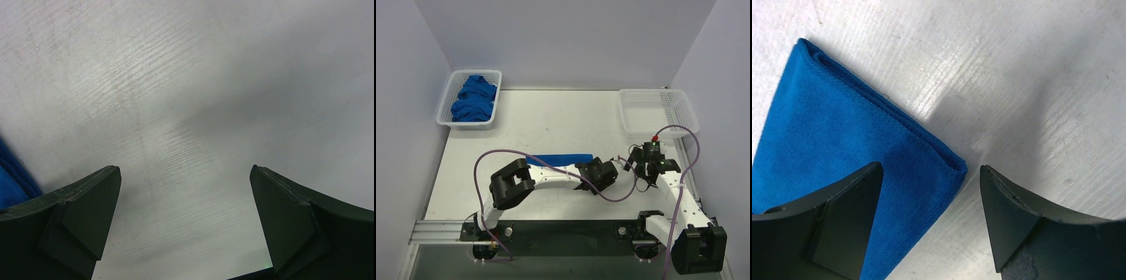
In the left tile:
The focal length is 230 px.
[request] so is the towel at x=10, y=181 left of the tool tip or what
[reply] Yes
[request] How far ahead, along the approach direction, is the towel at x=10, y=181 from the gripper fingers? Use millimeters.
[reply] 35
